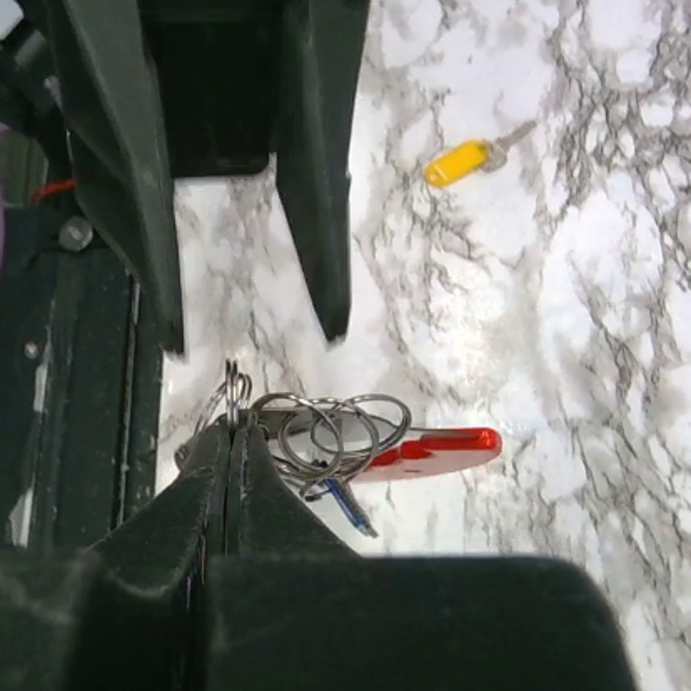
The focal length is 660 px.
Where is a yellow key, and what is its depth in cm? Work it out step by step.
Position in the image: (468, 156)
Edges: (428, 179), (488, 146)
Size in pixels = sqrt((488 - 428)**2 + (179 - 146)**2) = 68 px
Physical size ~ 4.9 cm
Depth = focal length * physical size / size in pixels = 660 * 4.9 / 68 = 47.6 cm
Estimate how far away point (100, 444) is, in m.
0.469
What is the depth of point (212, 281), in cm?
49.2
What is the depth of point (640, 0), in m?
0.490
